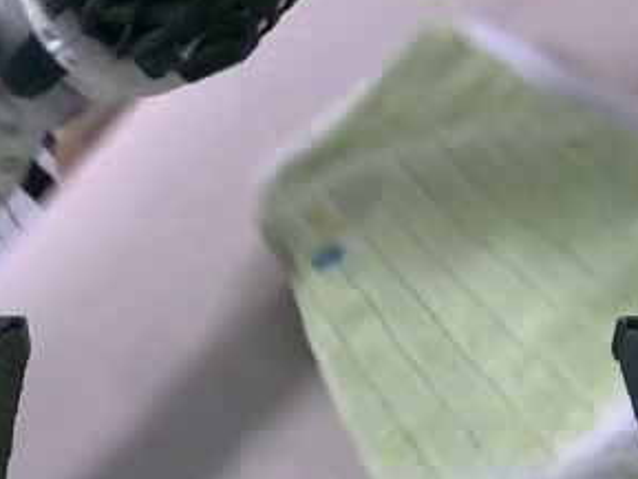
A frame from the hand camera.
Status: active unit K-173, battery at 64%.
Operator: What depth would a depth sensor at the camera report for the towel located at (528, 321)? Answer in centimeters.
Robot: Approximately 22.1 centimeters.
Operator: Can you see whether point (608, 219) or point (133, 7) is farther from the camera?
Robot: Point (608, 219).
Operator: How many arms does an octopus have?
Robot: Eight arms
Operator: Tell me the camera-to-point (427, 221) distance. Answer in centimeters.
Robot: Approximately 27.5 centimeters.
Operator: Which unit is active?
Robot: The active unit is K-173.
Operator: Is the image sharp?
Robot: No, the image is quite blurry.
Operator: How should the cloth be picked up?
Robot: Pinch an edge and lift gently.
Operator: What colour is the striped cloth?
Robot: The striped cloth is pale green.
